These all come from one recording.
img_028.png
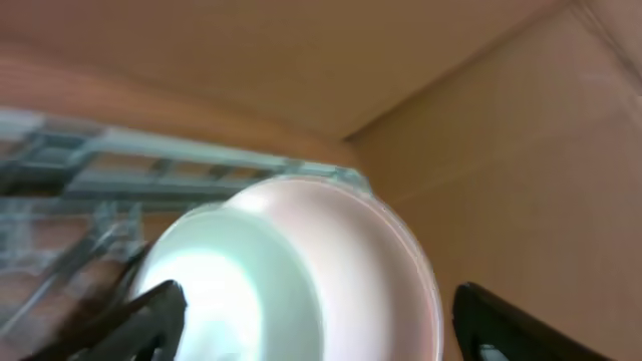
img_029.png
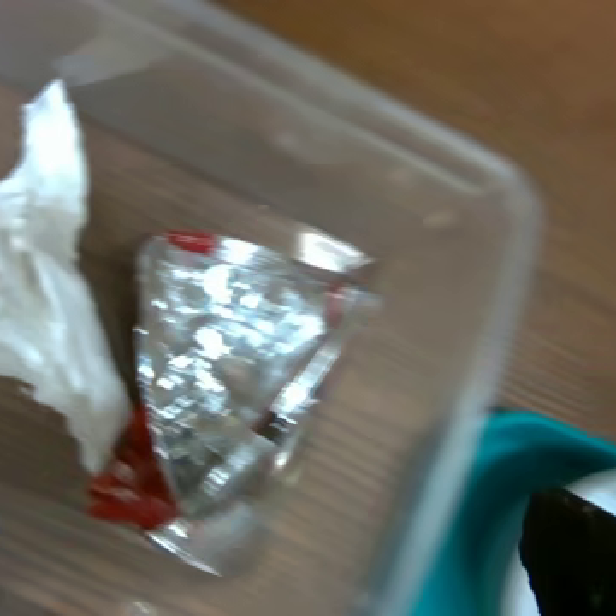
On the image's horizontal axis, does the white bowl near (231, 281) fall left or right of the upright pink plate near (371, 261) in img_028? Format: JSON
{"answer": "left"}

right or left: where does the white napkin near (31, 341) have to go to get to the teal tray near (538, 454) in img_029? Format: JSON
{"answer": "right"}

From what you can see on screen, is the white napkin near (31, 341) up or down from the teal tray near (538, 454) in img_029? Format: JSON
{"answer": "up"}

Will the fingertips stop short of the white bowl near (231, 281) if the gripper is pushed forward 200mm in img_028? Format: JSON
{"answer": false}

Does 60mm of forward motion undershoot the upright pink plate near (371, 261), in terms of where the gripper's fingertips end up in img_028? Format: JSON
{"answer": true}

